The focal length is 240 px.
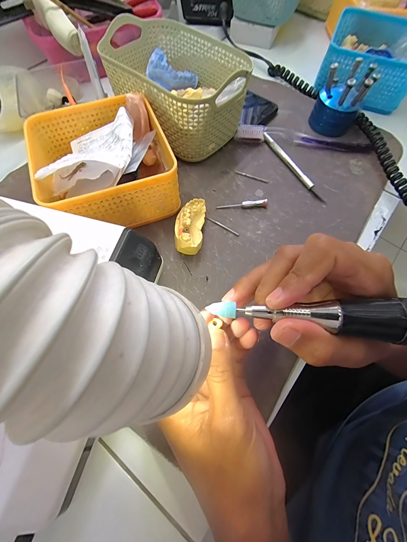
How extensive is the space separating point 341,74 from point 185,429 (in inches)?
18.82

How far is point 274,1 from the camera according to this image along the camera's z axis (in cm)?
38.2

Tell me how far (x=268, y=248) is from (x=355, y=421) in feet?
1.072

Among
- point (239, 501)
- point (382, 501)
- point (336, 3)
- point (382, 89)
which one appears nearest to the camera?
point (239, 501)

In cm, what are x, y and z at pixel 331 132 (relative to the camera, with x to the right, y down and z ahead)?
(17.9, -19.3, 33.6)

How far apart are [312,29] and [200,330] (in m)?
0.652

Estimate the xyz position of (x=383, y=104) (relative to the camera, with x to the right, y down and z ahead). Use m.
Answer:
(0.266, -0.246, 0.356)

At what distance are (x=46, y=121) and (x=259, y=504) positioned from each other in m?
0.373

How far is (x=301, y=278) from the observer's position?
13.4cm

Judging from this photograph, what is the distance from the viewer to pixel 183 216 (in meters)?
0.246

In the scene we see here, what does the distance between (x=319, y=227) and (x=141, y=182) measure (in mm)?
201

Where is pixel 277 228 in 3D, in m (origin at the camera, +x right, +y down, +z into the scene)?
(0.085, -0.049, 0.277)

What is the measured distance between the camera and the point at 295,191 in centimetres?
29.9

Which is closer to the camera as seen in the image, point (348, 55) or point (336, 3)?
point (348, 55)

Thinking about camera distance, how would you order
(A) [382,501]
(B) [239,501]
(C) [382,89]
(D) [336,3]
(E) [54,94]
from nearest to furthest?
(B) [239,501]
(A) [382,501]
(E) [54,94]
(C) [382,89]
(D) [336,3]

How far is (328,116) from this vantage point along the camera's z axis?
322 millimetres

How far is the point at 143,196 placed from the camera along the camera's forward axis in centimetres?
23.6

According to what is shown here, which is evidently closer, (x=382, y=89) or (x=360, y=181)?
(x=360, y=181)

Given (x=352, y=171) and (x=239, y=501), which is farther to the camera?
(x=352, y=171)

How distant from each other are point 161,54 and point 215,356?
38.5 centimetres

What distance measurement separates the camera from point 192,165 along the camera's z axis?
1.021 feet

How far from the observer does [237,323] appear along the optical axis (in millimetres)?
163

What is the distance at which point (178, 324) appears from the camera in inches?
3.71
